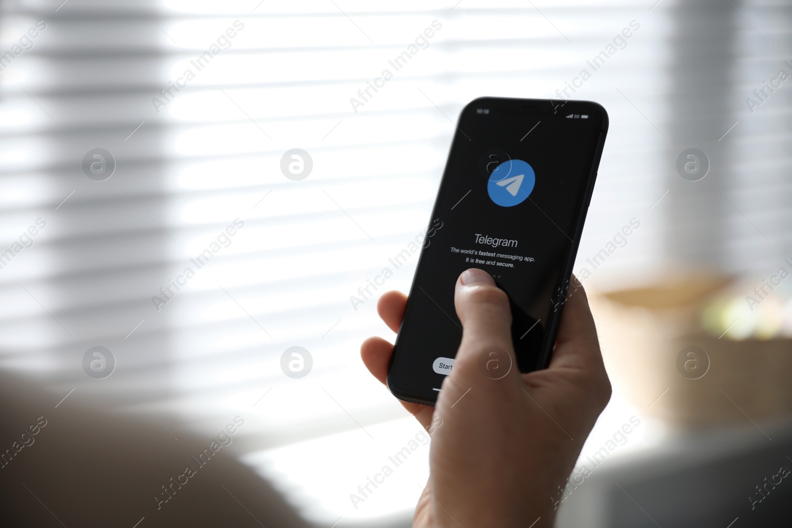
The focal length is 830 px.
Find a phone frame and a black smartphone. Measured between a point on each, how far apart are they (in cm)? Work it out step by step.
Phone frame: pixel (569, 256), depth ≈ 35.8 cm
Black smartphone: pixel (501, 230), depth ≈ 37.3 cm
Offset in the image plane ≈ 3.0 cm
Depth offset = 37.3 - 35.8 = 1.5 cm
Straight-line distance = √(offset in the image plane² + depth offset²) = √(3.0² + 1.5²) = 3.4 cm
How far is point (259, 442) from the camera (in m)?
0.495
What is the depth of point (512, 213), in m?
0.375
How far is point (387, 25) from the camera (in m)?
0.497
